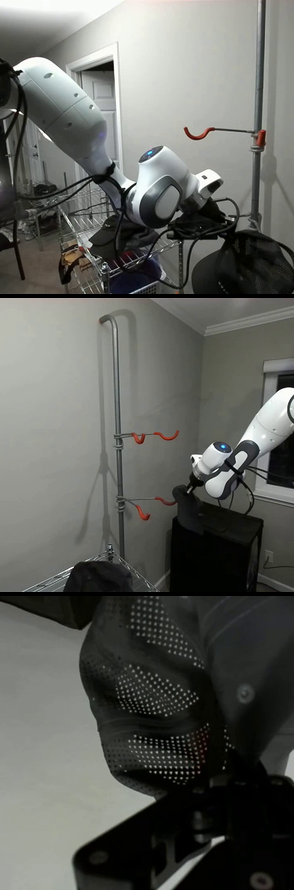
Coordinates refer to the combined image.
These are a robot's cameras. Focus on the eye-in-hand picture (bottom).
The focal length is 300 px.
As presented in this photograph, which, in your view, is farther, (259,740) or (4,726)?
(4,726)

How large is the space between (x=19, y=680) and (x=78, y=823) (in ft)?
1.639

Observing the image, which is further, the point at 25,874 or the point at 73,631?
the point at 73,631

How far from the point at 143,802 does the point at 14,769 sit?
32.6 cm

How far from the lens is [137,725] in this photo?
0.185 m

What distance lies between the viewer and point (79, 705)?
0.882 meters

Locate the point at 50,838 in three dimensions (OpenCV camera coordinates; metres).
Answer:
(-0.203, 0.205, 0.678)

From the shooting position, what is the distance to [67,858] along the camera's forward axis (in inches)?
25.62

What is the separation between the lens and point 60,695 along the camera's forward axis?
0.906 meters

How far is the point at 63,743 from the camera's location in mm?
813

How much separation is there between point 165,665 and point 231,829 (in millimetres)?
106

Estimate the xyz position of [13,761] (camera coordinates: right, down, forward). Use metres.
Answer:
(-0.322, 0.047, 0.793)

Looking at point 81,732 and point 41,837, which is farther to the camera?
point 81,732

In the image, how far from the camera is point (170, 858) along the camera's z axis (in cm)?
10.9

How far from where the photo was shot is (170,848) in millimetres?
109

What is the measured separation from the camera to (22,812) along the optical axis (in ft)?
2.352

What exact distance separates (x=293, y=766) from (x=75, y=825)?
54.6 cm
